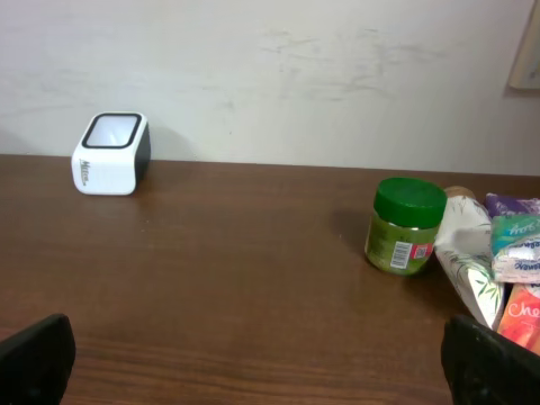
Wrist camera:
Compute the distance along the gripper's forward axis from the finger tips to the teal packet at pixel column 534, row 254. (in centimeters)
16.6 centimeters
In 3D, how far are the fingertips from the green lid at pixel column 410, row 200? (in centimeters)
28.7 centimeters
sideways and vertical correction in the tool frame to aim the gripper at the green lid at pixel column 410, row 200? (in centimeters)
right: 14.4 centimeters; down: 6.9 centimeters
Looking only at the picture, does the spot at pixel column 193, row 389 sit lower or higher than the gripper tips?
lower
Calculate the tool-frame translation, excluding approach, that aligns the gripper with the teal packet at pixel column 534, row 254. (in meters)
right: 0.216 meters; down: 0.082 meters
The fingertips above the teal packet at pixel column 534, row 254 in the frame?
no
